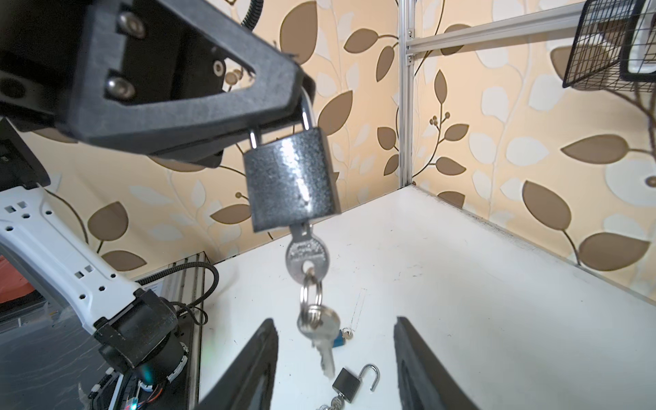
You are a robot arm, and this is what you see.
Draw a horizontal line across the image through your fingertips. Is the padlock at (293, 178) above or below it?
The padlock at (293, 178) appears above the fingertips in the image.
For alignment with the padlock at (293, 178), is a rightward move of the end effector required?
no
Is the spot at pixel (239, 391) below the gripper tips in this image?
Yes.
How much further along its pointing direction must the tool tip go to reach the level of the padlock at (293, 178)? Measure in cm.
1.0 centimetres in the pointing direction.
